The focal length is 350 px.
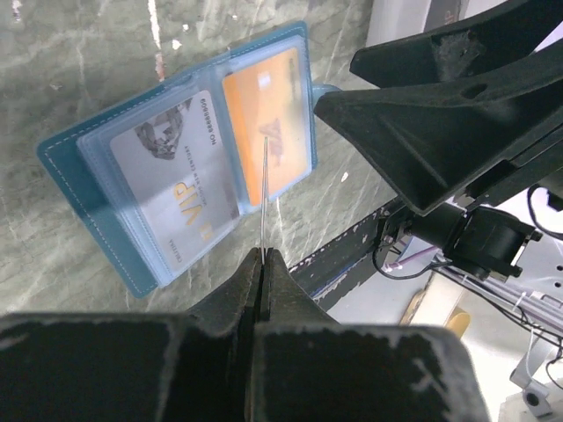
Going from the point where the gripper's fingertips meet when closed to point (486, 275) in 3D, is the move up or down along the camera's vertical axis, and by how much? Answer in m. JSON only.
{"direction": "down", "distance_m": 0.057}

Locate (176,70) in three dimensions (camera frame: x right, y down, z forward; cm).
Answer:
(-4.9, -6.7, 16.1)

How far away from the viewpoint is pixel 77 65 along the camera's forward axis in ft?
0.429

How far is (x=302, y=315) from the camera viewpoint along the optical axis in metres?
0.077

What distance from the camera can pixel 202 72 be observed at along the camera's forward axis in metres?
0.167

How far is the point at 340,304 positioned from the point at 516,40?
0.358m

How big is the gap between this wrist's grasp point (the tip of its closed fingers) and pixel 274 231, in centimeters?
12.7

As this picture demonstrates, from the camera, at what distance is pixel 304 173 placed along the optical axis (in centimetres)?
25.2

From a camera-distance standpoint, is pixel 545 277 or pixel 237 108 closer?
pixel 237 108

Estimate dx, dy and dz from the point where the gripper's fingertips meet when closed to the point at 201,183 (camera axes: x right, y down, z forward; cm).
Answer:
(-4.4, -3.5, 3.6)

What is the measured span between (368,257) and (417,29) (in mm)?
295

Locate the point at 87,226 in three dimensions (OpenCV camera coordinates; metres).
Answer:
(-0.085, 0.006, 0.151)

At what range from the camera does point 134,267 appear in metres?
0.178

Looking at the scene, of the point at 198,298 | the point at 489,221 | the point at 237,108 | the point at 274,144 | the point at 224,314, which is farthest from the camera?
the point at 489,221

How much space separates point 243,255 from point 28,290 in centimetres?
13.7

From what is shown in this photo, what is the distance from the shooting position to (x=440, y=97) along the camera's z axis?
13.8 centimetres

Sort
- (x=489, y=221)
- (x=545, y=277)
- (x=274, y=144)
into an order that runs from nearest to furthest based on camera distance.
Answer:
1. (x=274, y=144)
2. (x=545, y=277)
3. (x=489, y=221)

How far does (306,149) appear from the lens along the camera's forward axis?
0.793ft

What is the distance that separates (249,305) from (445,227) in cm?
43.1

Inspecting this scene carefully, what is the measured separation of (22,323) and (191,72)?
0.156 meters

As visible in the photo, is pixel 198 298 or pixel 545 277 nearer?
pixel 198 298

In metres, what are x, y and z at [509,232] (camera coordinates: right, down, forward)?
(0.270, 0.023, 0.402)

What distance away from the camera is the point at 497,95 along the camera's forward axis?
122mm

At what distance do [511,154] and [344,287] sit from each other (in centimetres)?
32.2

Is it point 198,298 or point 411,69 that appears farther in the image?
point 198,298

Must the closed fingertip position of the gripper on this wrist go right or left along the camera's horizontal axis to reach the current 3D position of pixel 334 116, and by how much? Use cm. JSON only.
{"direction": "right", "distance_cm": 2.7}

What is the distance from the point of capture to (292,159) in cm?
23.5
